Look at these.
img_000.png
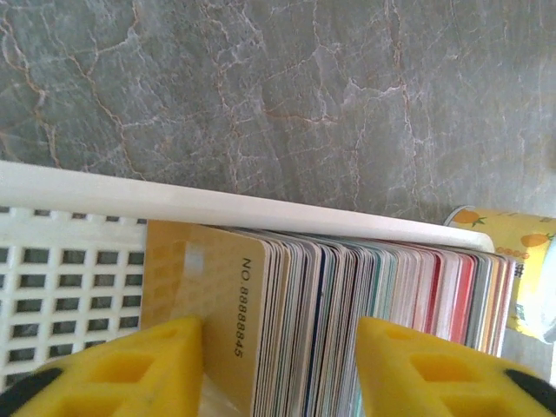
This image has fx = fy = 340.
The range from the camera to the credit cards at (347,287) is 9.8 cm.
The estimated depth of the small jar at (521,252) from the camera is 18.8 cm.
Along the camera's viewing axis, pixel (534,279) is 18.2 cm out.
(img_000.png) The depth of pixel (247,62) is 13.2 cm.
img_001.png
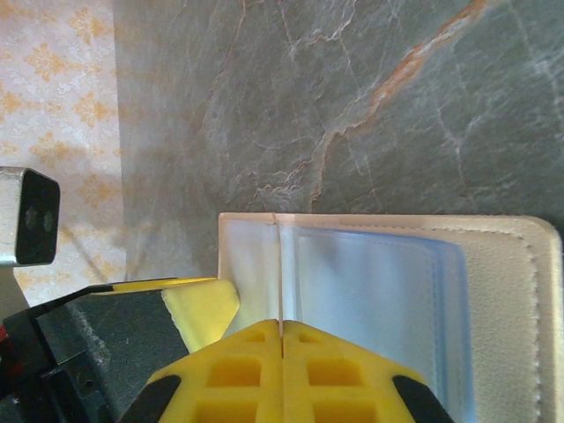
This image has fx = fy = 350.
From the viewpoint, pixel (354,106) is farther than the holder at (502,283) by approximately 3.7 cm.
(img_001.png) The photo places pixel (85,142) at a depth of 59.2 cm.
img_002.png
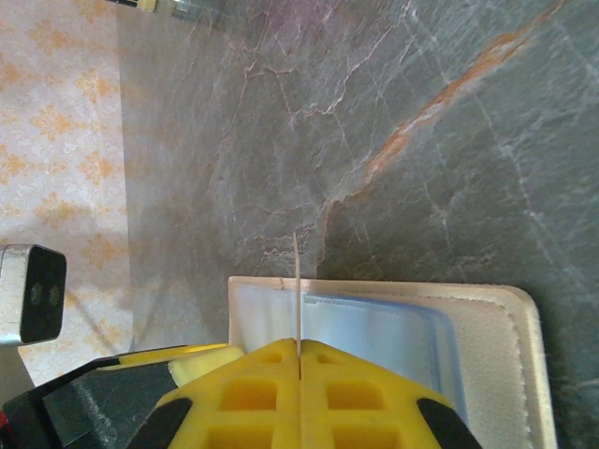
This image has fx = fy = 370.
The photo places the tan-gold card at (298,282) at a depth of 13.8 cm.
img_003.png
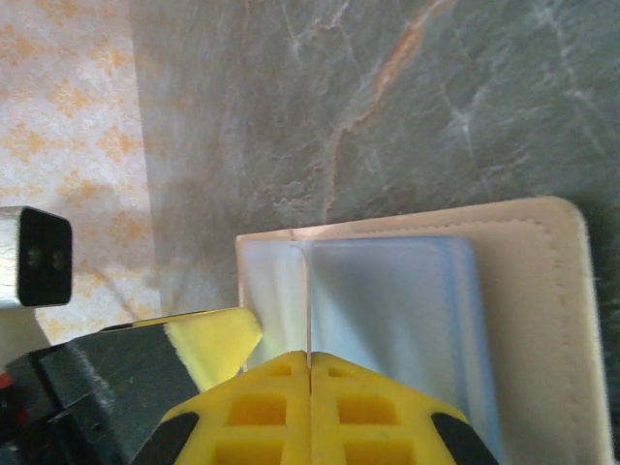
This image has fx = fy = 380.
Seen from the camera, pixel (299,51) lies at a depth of 13.0 cm.
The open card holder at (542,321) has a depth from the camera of 6.2 cm.
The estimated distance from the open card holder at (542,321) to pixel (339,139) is 7.4 cm.
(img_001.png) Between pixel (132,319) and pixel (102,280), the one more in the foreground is pixel (132,319).
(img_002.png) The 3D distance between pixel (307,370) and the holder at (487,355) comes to 4.0 cm.
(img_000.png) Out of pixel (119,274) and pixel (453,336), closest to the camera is pixel (119,274).
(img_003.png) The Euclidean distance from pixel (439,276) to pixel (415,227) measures 1.4 cm.
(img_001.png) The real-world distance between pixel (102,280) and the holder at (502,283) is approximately 67.0 cm.
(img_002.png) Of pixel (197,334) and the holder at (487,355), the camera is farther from pixel (197,334).
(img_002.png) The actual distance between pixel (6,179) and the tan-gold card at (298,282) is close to 61.6 cm.
